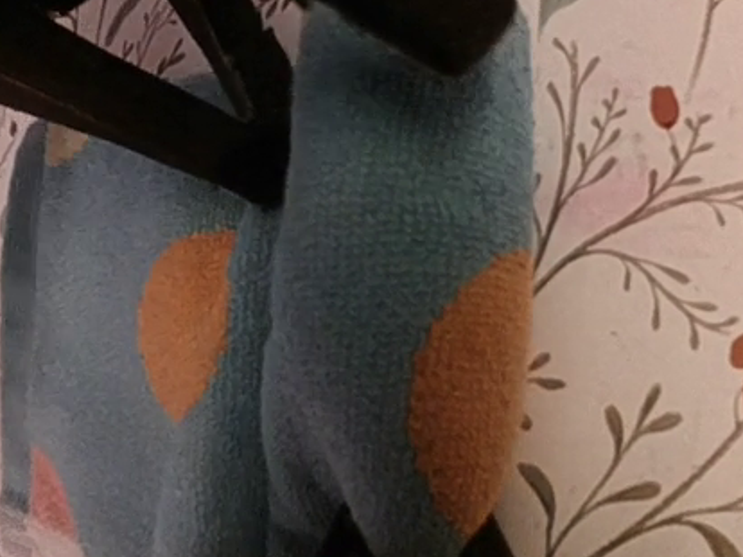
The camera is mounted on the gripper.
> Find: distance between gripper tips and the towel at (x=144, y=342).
77 mm
